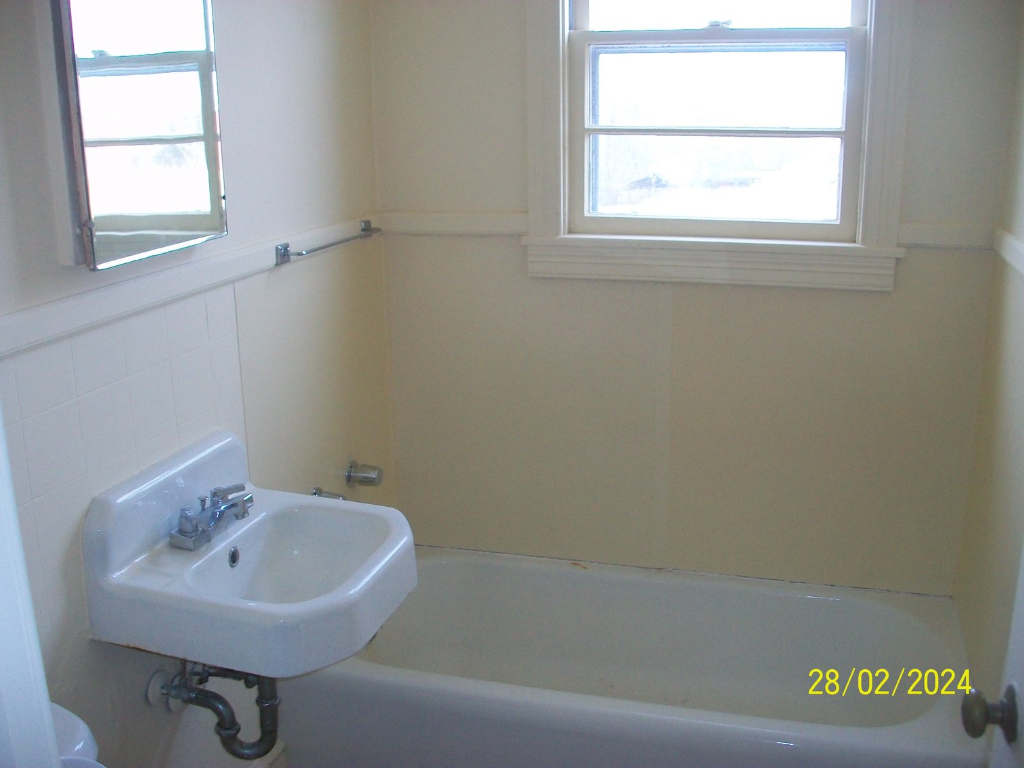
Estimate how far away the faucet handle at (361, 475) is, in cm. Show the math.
Endpoints: (344, 473), (382, 473)
Actual size ≈ 9.8 cm
Apparent size = 382 − 344 = 38 px
Focal length ≈ 1000 px
Depth = focal length × actual size / apparent size = 1000 × 9.8 / 38 = 257.9 cm
